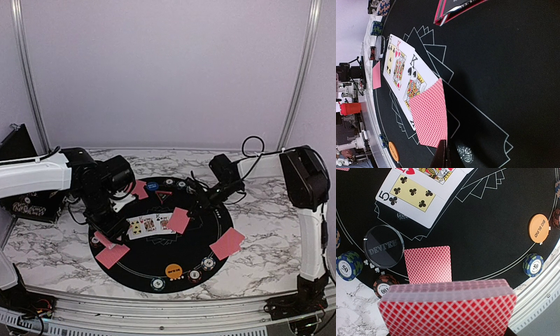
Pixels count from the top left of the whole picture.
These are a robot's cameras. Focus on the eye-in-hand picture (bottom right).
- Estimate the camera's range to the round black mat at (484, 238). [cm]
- 17.3 centimeters.
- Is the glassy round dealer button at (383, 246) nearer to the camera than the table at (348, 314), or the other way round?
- The glassy round dealer button.
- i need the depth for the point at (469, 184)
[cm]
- 15.1 centimeters.
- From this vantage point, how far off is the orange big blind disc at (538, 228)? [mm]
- 172 millimeters.
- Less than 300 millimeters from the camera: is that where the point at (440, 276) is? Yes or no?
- Yes.
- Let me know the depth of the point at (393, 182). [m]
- 0.140 meters.
